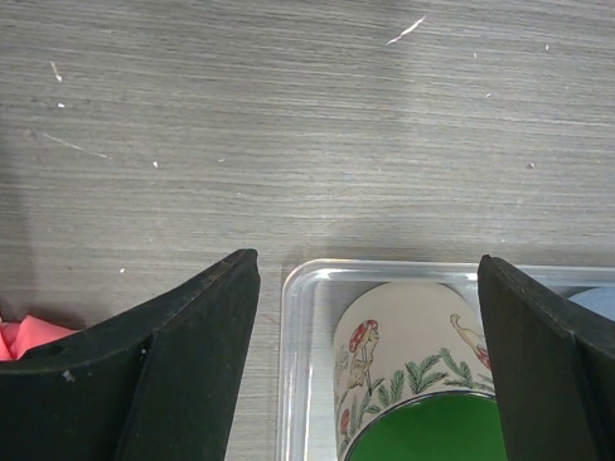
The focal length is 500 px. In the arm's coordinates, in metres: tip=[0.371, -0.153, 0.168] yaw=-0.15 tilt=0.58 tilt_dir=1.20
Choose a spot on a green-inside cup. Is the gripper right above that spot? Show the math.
Green-inside cup: pixel (434, 451)
Spot straight below the gripper: (334, 154)
Offset right in the image ≈ 0.056 m
Offset up in the image ≈ -0.175 m
Image right, in the arm's axes = (cos(yaw), sin(yaw)) = (cos(-0.15), sin(-0.15)) = (0.989, -0.149)
Image up, in the arm's axes = (-sin(yaw), cos(yaw)) = (0.149, 0.989)
Move = offset right × image right + offset up × image up = 0.056 × (0.989, -0.149) + (-0.175) × (0.149, 0.989) = (0.029, -0.181) m
Goal = tip + move = (0.371, -0.153) + (0.029, -0.181) = (0.400, -0.334) m
Distance to move = √(0.029² + (-0.181)²) = 0.183 m
Lined up (within 0.02 m)? 0.183 ≥ 0.02, so no
